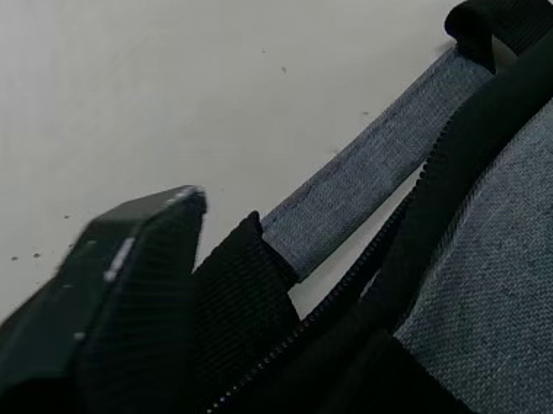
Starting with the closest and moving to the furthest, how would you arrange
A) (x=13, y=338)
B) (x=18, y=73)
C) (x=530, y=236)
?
(x=13, y=338) → (x=530, y=236) → (x=18, y=73)

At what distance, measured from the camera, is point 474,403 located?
0.274 feet

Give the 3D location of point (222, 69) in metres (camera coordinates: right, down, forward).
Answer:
(-0.015, -0.039, 0.160)

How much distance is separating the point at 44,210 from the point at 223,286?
5.1 centimetres

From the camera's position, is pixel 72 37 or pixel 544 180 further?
pixel 72 37

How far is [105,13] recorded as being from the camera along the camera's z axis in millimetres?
167

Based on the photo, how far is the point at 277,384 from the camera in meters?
0.102

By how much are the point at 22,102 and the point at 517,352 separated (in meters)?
0.129

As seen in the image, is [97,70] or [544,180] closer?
[544,180]

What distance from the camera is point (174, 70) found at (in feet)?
0.522

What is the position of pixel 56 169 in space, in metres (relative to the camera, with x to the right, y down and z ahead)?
(-0.052, -0.009, 0.142)

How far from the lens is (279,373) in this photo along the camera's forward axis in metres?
0.104

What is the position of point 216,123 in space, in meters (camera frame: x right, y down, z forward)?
(-0.016, -0.022, 0.151)

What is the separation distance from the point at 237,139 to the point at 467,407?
0.089 metres

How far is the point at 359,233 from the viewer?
0.134 m

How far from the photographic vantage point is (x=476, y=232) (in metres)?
0.098

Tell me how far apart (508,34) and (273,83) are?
67 millimetres

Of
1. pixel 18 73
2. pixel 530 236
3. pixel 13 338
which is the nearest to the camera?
pixel 13 338

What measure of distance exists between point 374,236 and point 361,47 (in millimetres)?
65

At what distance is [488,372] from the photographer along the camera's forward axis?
0.086 metres

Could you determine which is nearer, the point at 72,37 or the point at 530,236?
the point at 530,236

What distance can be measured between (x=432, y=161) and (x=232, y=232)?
0.043 metres

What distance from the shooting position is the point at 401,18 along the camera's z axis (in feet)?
0.583
